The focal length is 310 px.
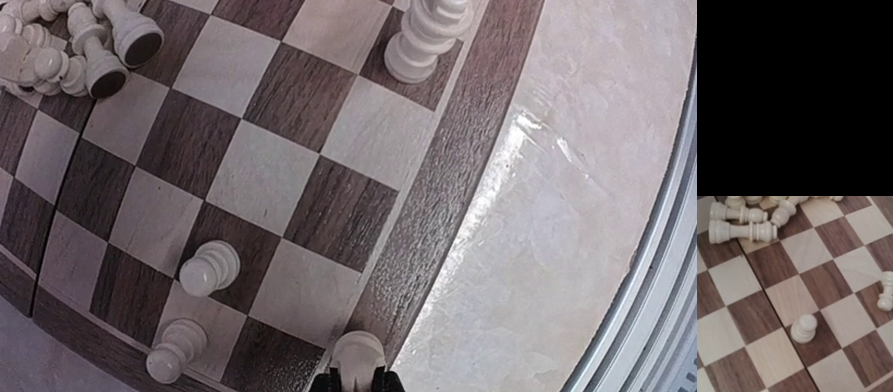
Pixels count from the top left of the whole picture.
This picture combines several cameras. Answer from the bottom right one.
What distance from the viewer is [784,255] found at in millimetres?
225

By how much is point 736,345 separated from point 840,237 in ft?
0.376

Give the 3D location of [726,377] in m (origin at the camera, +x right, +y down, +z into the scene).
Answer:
(-0.044, 0.053, 0.190)

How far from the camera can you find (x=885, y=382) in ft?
0.654

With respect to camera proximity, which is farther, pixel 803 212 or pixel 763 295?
pixel 803 212

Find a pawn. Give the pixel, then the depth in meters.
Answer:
(804,328), 0.180 meters

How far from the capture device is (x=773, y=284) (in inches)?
8.48

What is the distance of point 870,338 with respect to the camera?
21.0cm

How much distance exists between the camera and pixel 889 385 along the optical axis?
0.652 feet

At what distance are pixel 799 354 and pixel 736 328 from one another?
4.5 cm

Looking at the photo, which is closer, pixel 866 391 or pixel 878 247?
pixel 866 391

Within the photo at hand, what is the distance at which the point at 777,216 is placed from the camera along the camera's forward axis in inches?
8.78

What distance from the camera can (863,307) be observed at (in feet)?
0.713

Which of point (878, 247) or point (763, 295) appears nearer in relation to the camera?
point (763, 295)

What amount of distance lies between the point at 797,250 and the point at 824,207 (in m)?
0.048

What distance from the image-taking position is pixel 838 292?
219 millimetres

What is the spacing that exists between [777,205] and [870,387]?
0.155 m

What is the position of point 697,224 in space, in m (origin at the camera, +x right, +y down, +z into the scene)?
(-0.075, -0.053, 0.226)
